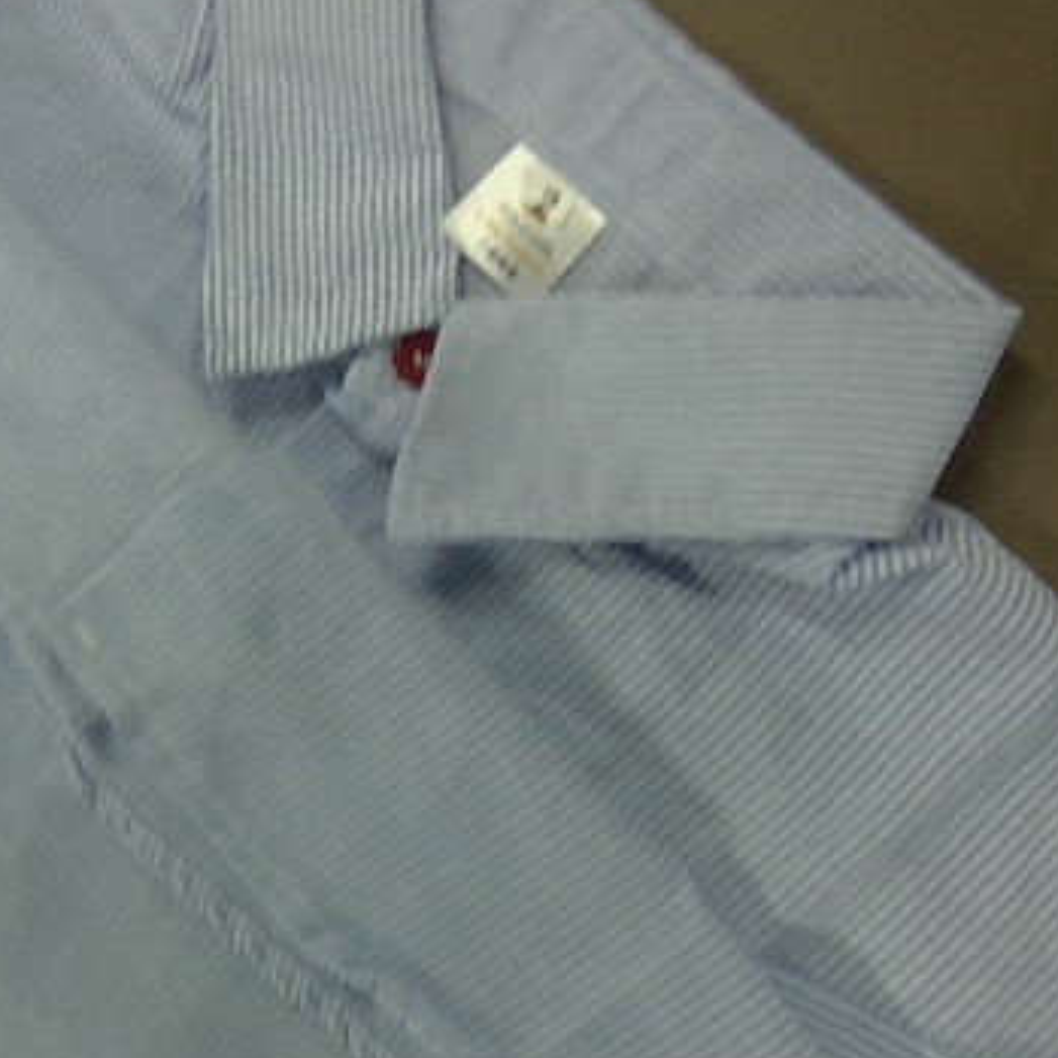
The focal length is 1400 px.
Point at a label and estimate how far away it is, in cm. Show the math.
Location: (525, 225)
Opposite edges: (476, 185), (570, 266)
Size in the image = sqrt((570 - 476)^2 + (266 - 185)^2) = 124 px
Real size ≈ 2.6 cm
Depth = focal length * real size / size in the image = 1400 * 2.6 / 124 = 29.4 cm
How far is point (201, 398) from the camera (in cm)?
29.0
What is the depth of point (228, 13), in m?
0.295
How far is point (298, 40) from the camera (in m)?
0.292
